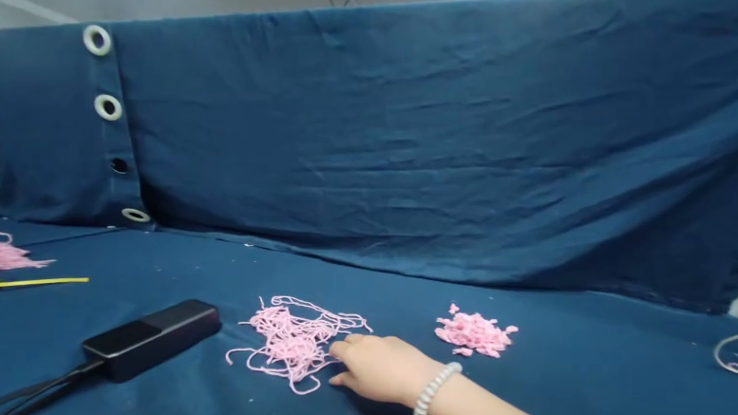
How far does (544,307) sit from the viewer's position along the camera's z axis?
1.795 ft

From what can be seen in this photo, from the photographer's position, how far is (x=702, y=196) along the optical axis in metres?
0.56

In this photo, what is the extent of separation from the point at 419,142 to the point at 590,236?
1.398 feet

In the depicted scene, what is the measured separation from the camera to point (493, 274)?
2.085 feet

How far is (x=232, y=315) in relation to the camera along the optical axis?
431mm

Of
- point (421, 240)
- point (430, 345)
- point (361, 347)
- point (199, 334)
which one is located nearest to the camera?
point (361, 347)

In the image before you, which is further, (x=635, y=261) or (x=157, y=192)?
(x=157, y=192)

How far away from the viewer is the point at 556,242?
1.990 ft

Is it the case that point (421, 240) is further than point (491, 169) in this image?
Yes

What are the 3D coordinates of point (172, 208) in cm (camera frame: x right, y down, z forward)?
(-56.7, 0.5, 87.1)

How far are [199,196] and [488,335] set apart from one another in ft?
2.68

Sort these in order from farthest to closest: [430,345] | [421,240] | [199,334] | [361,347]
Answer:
1. [421,240]
2. [430,345]
3. [199,334]
4. [361,347]

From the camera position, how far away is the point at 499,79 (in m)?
0.59

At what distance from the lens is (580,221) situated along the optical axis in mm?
599

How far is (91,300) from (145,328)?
229 millimetres

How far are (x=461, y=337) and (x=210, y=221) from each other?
0.77m

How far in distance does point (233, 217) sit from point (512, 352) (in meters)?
0.76

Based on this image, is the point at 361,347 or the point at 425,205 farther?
the point at 425,205

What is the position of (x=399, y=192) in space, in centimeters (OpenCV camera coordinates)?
(6.8, -4.2, 69.0)

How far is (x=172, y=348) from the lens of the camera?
0.32 meters

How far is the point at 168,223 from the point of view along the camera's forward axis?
905 millimetres

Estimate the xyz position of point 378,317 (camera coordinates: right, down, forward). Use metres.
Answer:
(0.016, 0.239, 0.455)

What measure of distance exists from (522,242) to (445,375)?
0.49 m
